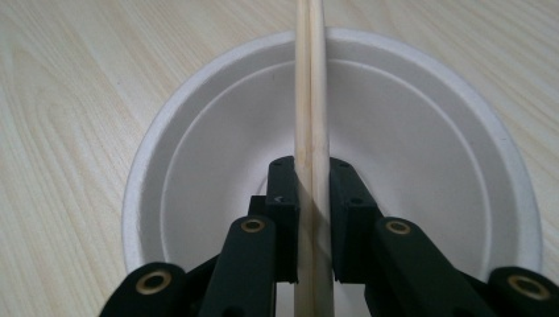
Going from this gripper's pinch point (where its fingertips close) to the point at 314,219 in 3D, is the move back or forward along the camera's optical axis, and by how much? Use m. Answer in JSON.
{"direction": "back", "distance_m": 0.029}

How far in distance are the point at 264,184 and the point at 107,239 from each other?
81mm

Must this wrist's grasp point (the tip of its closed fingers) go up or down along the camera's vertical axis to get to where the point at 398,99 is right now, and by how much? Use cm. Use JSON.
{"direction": "up", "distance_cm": 3.0}

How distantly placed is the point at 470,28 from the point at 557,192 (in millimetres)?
95

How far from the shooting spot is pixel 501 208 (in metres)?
0.092

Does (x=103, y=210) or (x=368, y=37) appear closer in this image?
(x=368, y=37)

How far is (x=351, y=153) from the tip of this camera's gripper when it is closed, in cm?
4.1

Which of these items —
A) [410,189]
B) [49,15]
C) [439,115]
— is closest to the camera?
[439,115]

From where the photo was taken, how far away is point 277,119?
0.136 metres

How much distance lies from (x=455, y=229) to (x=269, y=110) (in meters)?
0.087

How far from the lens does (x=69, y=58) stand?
0.572ft

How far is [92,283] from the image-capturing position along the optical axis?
0.436 feet

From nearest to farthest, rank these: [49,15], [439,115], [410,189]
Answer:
[439,115], [410,189], [49,15]

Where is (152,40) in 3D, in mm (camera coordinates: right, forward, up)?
(-77, 174, 72)

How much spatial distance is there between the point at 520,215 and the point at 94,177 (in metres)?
0.182

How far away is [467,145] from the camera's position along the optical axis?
4.02 inches

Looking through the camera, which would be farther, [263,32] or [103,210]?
[263,32]

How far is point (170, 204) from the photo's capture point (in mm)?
106

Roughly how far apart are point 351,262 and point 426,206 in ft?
0.218

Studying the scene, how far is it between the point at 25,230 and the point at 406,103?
0.190 metres

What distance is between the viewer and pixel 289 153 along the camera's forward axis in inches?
5.64

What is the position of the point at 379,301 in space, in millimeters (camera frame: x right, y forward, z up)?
(23, 66, -33)

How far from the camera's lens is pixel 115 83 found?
16.6cm

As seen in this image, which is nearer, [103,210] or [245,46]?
[245,46]

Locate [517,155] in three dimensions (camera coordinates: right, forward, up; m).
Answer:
(0.077, 0.092, 0.001)

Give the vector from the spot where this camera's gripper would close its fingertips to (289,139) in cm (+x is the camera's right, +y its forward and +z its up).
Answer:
(-0.4, 3.2, 1.6)

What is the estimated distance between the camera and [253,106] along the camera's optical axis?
12.6 centimetres
